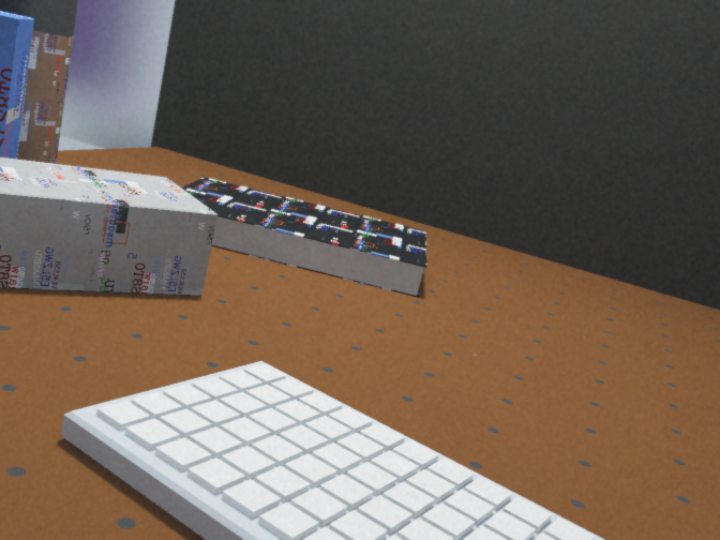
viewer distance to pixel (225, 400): 379 mm.
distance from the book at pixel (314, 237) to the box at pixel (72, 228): 248 mm.
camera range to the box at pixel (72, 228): 505 mm.
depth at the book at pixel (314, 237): 707 mm.
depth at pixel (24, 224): 488 mm.
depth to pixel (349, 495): 323 mm.
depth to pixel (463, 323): 662 mm.
